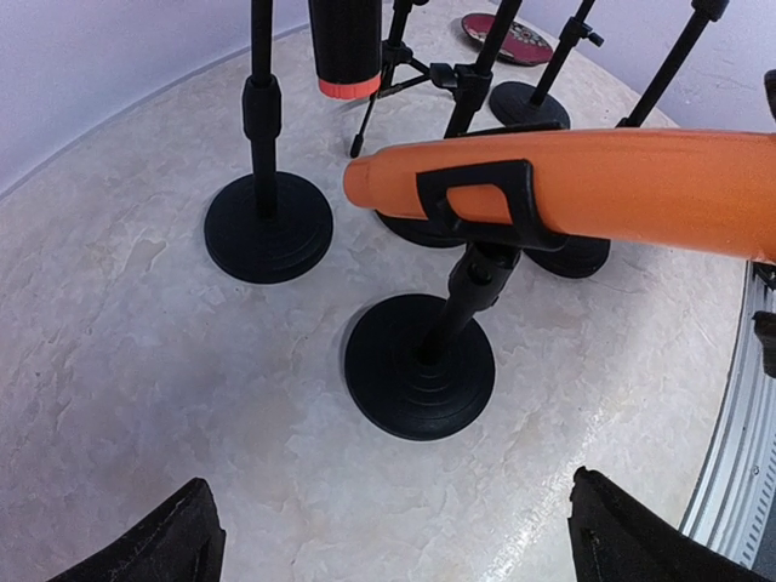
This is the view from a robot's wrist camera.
Swinging the camera to the left, is the stand at pixel (268, 223) lost from view later or earlier than the middle of the current shot? -> later
Rotating the image by a half turn, which half holds the stand at pixel (268, 223), right or left? -> right
